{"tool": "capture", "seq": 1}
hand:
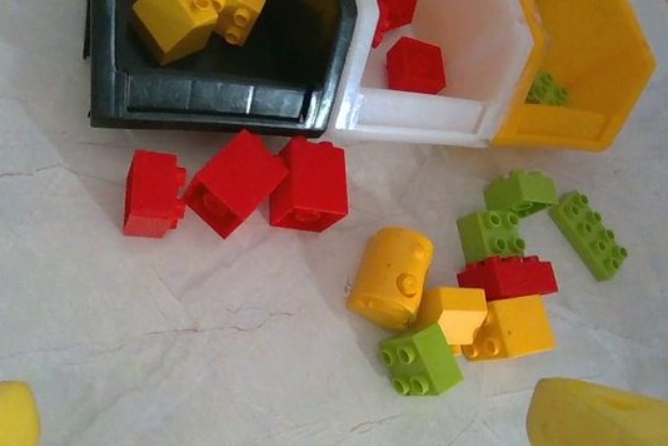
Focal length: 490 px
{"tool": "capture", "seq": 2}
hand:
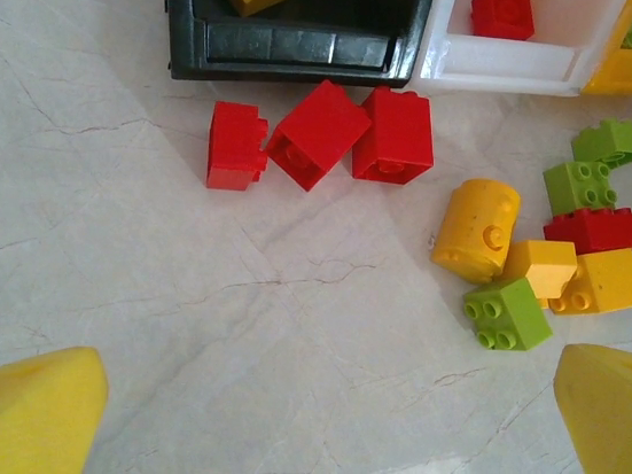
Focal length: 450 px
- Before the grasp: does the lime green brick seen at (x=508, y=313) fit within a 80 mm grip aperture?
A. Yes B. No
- A. Yes
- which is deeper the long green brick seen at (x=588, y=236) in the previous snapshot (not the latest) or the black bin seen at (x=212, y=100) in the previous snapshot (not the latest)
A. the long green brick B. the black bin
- A. the long green brick
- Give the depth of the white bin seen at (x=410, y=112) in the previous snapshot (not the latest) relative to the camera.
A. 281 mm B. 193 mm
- A. 281 mm
